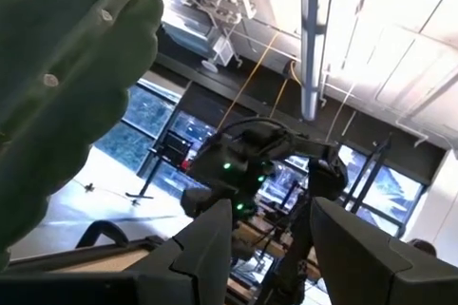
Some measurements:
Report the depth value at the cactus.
4.4 in
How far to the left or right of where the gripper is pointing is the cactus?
3.2 in left
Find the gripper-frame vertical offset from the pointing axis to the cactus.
2.1 in up
